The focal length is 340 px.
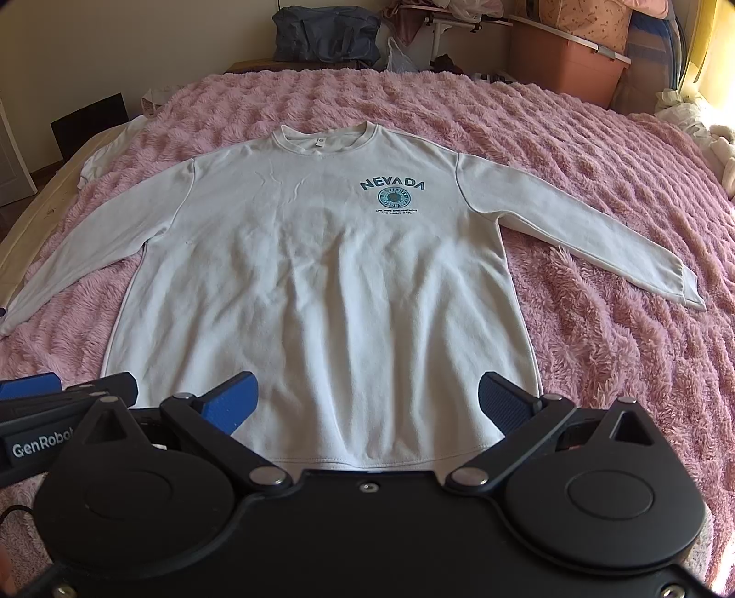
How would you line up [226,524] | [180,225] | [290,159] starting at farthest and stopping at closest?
1. [290,159]
2. [180,225]
3. [226,524]

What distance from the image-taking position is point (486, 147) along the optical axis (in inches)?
23.16

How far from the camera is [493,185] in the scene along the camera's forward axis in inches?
19.97

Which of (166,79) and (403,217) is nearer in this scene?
(403,217)

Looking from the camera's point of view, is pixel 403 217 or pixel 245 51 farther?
pixel 245 51

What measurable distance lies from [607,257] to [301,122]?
0.604m

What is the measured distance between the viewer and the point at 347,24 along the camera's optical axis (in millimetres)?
1211

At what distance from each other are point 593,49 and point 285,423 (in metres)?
1.648

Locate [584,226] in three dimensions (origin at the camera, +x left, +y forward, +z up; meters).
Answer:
(-0.338, 0.459, 0.115)

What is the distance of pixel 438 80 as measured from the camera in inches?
35.65

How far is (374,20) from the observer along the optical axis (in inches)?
48.12

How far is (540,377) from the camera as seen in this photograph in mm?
310

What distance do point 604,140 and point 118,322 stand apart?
1107 millimetres

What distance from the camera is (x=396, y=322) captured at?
13.86 inches

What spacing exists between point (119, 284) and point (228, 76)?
846mm

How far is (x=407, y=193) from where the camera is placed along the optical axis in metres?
0.483

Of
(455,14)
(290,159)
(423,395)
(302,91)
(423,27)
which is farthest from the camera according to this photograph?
(423,27)

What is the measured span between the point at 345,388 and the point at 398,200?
11.29 inches

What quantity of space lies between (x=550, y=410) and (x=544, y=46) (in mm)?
1686

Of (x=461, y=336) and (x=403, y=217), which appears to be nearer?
(x=461, y=336)

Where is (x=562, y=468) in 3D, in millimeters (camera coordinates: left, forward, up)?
(-37, 53, -33)

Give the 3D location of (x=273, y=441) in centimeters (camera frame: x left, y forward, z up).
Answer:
(8.5, 27.4, -12.5)

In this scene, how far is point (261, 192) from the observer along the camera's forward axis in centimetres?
47.8
